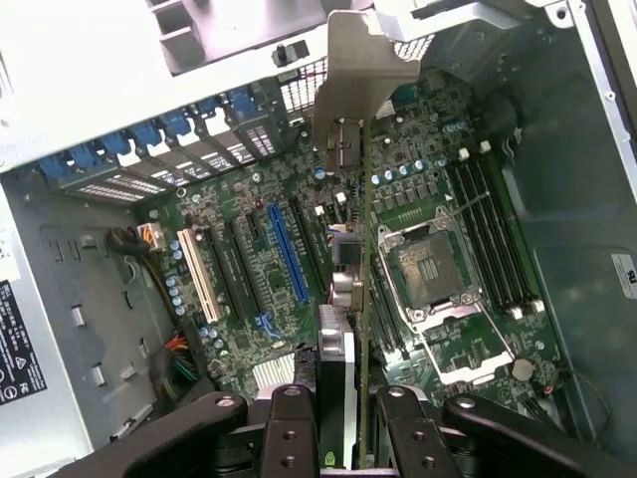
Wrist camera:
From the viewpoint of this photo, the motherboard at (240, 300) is 0.357 meters away.
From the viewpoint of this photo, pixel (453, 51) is 0.275 meters away.
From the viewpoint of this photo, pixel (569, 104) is 0.234 meters away.
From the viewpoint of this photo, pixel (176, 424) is 0.088 meters away.
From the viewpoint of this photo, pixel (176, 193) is 0.358 meters away.
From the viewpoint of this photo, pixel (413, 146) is 0.355 meters away.
